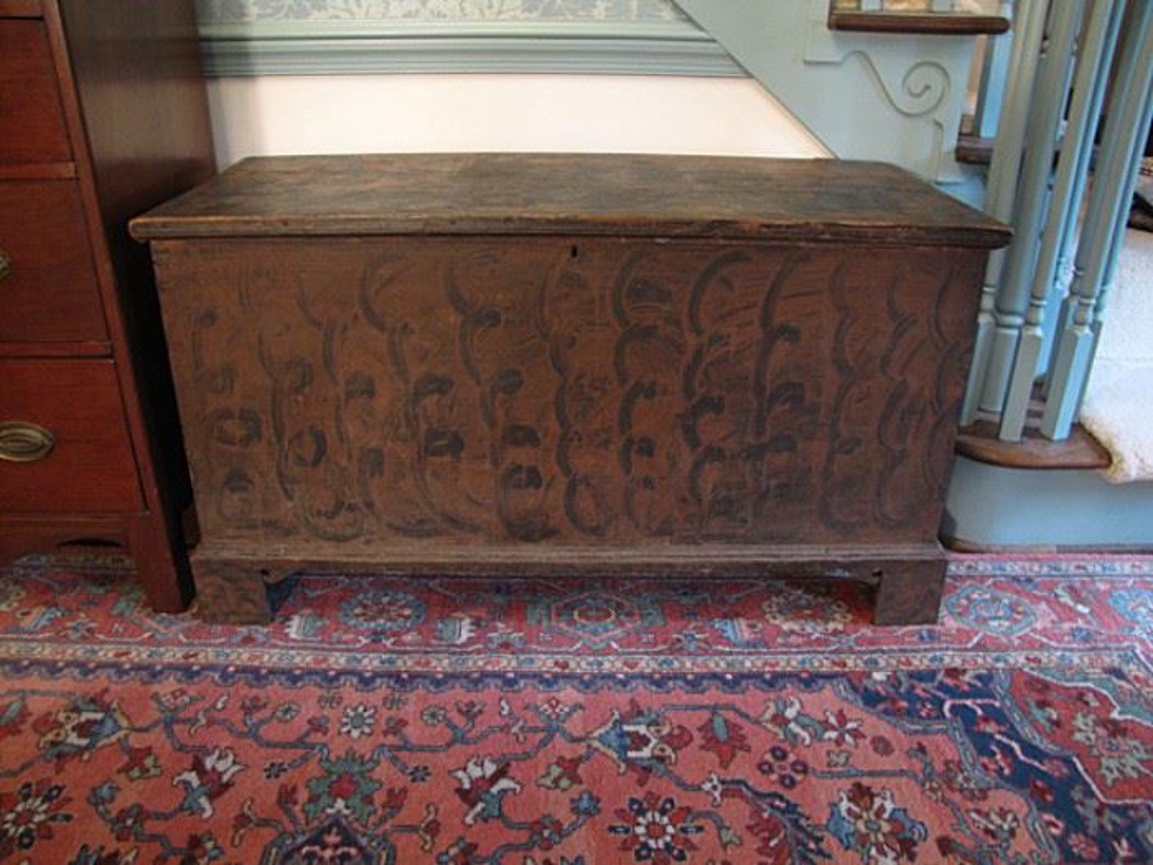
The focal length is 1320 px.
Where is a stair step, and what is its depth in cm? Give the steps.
Location: (918, 22)
Edge pixels: (829, 18), (1008, 25)
Apparent size = sqrt((1008 - 829)**2 + (25 - 18)**2) = 179 px
Actual size ~ 28.9 cm
Depth = focal length * actual size / apparent size = 1320 * 28.9 / 179 = 213.1 cm
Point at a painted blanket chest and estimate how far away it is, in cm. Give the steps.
Location: (567, 366)
Edge pixels: (172, 360), (962, 373)
Apparent size = sqrt((962 - 172)**2 + (373 - 360)**2) = 790 px
Actual size ~ 114.5 cm
Depth = focal length * actual size / apparent size = 1320 * 114.5 / 790 = 191.3 cm
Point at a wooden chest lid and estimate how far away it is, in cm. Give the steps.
Location: (574, 200)
Edge pixels: (139, 219), (1008, 233)
Apparent size = sqrt((1008 - 139)**2 + (233 - 219)**2) = 869 px
Actual size ~ 124.9 cm
Depth = focal length * actual size / apparent size = 1320 * 124.9 / 869 = 189.7 cm
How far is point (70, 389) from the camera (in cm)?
191.7
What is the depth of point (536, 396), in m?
1.91
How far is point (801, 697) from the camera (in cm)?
191.3
